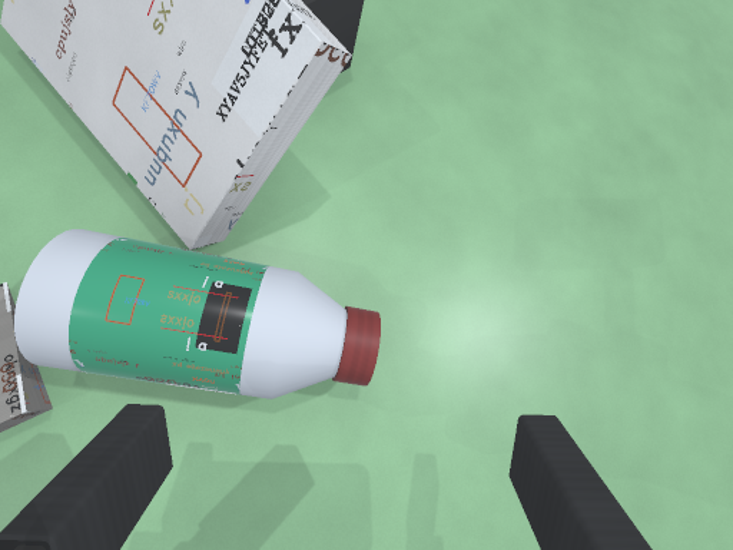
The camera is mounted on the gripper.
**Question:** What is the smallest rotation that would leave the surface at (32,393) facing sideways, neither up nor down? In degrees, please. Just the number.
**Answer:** 0

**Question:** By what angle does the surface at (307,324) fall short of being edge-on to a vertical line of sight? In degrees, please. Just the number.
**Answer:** 62

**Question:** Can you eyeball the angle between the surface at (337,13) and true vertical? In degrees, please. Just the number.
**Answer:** 0

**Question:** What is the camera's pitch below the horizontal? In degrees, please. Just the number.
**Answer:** 71

